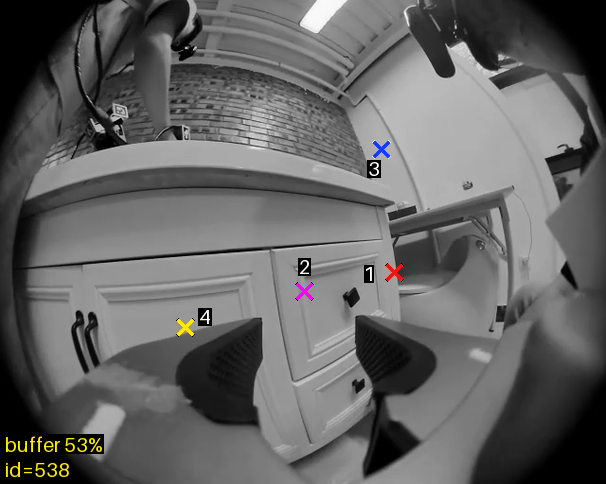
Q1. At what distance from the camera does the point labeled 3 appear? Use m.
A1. Looking through the camera, the point labeled 3 is about 1.109 m away.

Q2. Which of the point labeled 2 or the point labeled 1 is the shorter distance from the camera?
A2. Looking at the point labeled 2 and the point labeled 1, the camera sits closer to the point labeled 2.

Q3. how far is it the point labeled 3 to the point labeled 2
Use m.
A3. The direct distance between the point labeled 3 and the point labeled 2 works out to 1.484 m.

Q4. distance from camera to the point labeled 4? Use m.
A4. The point labeled 4 has a depth from the camera of 0.135 m.

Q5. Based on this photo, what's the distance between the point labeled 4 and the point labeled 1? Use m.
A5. The point labeled 4 and the point labeled 1 are 0.464 m apart.

